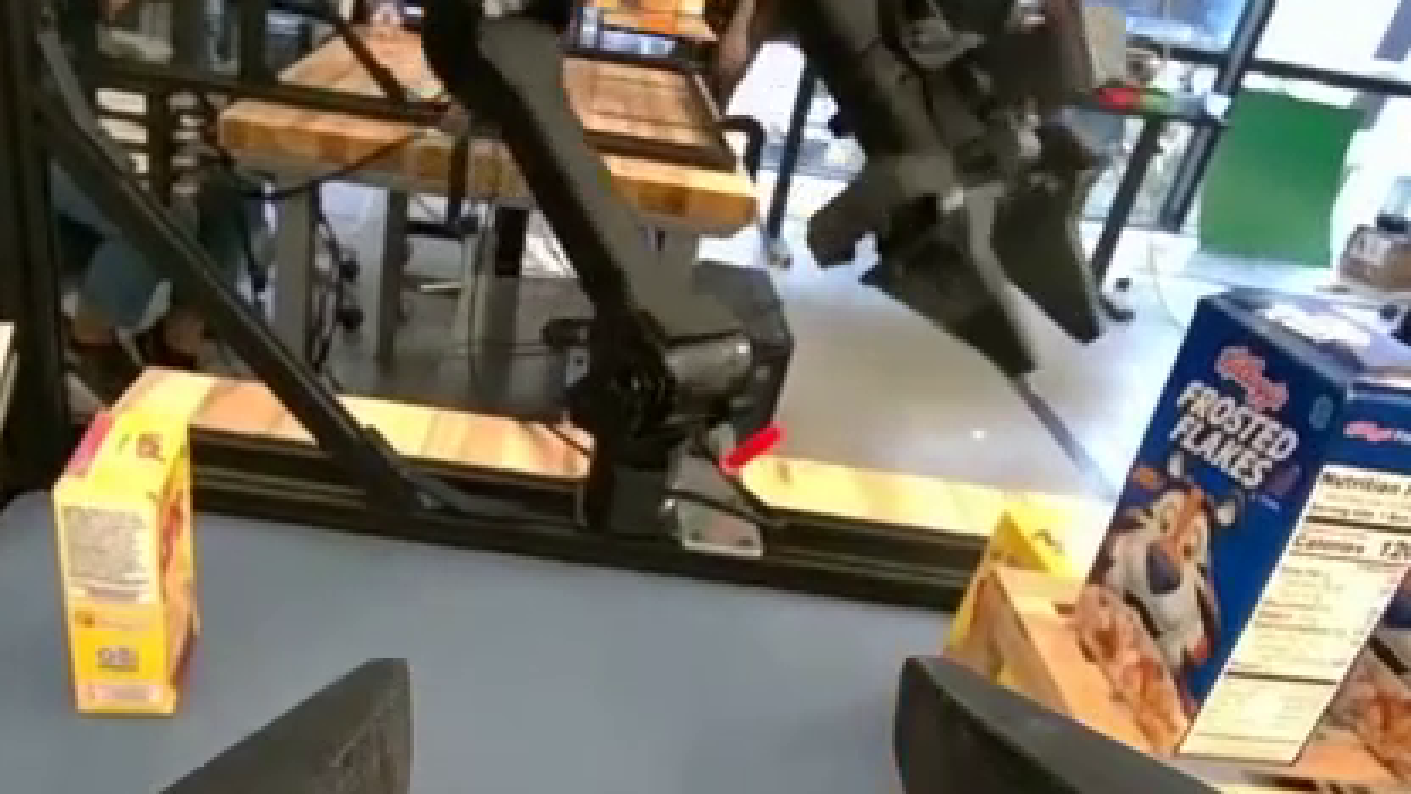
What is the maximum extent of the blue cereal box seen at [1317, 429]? That's around 127 mm.
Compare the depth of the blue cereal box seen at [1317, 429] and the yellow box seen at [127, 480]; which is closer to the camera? Should be the blue cereal box.
